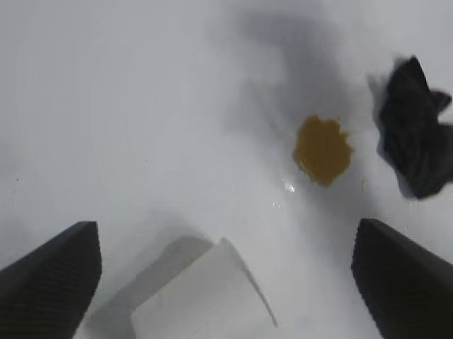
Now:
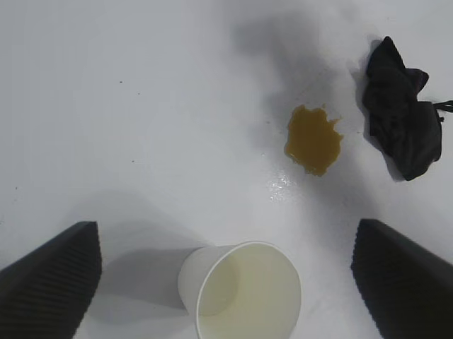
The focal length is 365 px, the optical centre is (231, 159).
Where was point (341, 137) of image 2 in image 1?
[352, 150]
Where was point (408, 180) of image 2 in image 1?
[419, 198]
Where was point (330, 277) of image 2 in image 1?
[326, 291]
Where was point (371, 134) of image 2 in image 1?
[384, 149]
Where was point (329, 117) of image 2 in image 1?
[342, 129]
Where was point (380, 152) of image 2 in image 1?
[392, 169]
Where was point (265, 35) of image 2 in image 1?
[284, 42]
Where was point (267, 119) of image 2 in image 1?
[278, 125]
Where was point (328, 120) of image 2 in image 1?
[341, 132]
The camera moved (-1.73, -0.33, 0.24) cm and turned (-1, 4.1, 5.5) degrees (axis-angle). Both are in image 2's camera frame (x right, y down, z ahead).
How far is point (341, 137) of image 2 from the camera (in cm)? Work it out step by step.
Same point in image 1: (352, 150)
Lens distortion: small
Without the rotation = (352, 150) rotated by (1, -4.1, -5.5) degrees = (322, 134)
Shift in x = 322 - 341 = -19 px
Pixels from centre = 322 - 231 = 91 px
Depth = (focal length * move right - pixels from centre * move ahead) / shift = (365 * (-1.73) - 91 * 0.24) / (-19) = (-631.45 - 21.84) / (-19) = -653.29 / (-19) = 34.4 cm
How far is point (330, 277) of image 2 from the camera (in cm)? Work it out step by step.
Same point in image 1: (326, 291)
Lens distortion: small
Without the rotation = (326, 291) rotated by (1, -4.1, -5.5) degrees = (310, 273)
Shift in x = 310 - 330 = -20 px
Pixels from centre = 310 - 231 = 79 px
Depth = (focal length * move right - pixels from centre * move ahead) / shift = (365 * (-1.73) - 79 * 0.24) / (-20) = (-631.45 - 18.96) / (-20) = -650.41 / (-20) = 32.5 cm
